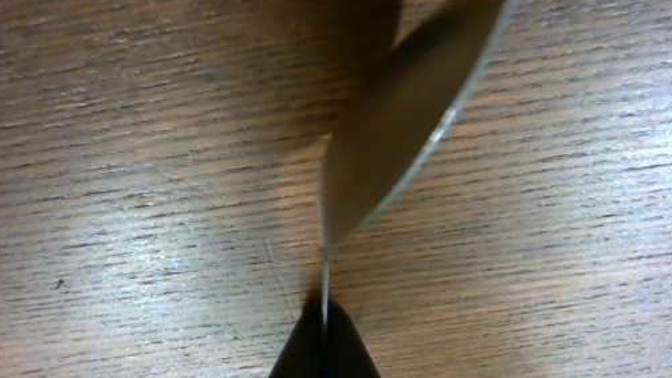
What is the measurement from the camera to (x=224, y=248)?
0.280 feet

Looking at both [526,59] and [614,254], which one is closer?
[526,59]

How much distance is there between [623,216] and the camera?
83 mm

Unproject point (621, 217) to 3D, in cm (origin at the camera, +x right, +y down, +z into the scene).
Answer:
(5.4, 0.5, 8.3)

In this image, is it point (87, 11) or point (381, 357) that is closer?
point (87, 11)

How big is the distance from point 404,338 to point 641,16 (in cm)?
7.5

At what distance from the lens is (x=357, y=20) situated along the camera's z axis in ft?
0.21

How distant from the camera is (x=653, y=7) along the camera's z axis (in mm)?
63

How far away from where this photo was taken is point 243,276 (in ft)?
0.29

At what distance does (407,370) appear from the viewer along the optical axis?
106mm

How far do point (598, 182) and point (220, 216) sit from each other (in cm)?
6.9

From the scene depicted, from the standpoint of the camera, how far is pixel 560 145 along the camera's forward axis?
0.245 ft

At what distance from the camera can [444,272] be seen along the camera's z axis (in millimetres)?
89

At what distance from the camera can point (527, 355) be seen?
0.10 meters

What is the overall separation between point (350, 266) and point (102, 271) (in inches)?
1.99

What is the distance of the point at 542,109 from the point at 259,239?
5.5cm

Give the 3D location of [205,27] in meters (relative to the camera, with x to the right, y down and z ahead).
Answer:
(-0.019, -0.024, 0.064)

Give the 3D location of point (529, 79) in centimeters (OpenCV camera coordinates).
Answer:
(3.0, -1.7, 6.8)

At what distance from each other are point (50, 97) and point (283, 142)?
1.51 inches

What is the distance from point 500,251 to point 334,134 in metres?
0.04

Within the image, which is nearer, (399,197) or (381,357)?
(399,197)
